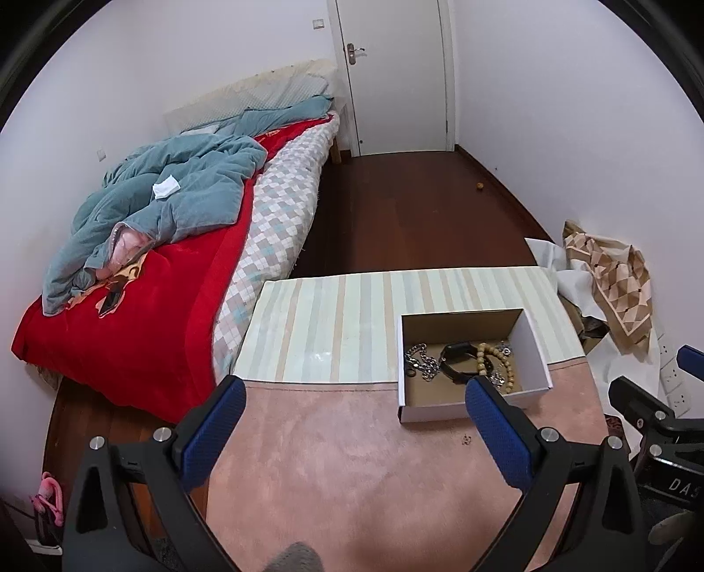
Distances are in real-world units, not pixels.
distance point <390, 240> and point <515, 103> About 43.4 inches.
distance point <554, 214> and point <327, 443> About 52.8 inches.
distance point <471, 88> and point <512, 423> About 87.4 inches.
